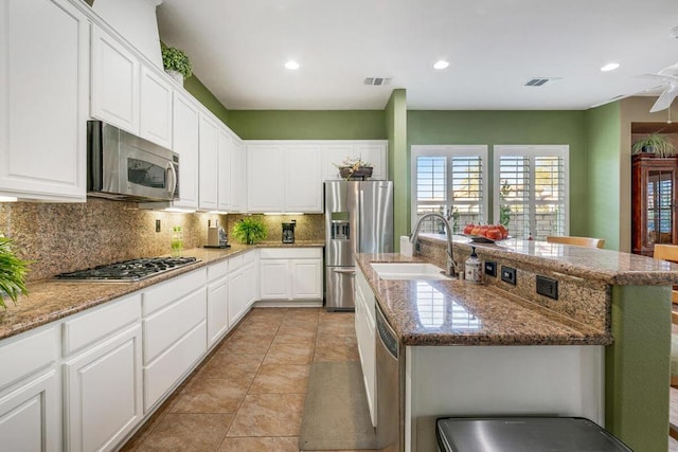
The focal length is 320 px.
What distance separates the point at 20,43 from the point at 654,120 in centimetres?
688

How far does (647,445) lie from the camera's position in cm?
98

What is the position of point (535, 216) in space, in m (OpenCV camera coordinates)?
(3.22, -0.16, 5.29)

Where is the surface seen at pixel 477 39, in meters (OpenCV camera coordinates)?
(1.36, -1.83, 3.18)

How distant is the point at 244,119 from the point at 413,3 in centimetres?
327

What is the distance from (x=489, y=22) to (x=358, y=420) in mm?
3400

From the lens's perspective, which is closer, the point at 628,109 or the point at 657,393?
the point at 657,393

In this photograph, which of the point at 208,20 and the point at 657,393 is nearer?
the point at 657,393

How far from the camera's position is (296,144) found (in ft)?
15.8

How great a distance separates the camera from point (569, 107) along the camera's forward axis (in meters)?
5.16

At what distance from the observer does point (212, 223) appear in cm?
447

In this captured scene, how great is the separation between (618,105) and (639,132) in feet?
2.78

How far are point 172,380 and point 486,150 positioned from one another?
5213 mm

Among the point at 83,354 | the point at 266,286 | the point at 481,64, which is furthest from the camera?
the point at 266,286

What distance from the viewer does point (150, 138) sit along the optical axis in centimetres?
239

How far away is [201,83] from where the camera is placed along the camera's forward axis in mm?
4113

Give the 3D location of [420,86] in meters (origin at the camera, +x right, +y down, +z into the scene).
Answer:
(1.07, -1.85, 4.29)

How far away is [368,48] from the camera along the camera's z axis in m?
3.27

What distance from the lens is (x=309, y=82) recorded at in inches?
160

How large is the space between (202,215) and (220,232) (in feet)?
1.52

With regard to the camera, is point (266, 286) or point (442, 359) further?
point (266, 286)

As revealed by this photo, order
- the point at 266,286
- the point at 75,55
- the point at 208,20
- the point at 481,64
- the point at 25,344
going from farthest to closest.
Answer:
the point at 266,286
the point at 481,64
the point at 208,20
the point at 75,55
the point at 25,344

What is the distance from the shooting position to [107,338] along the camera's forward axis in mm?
1566
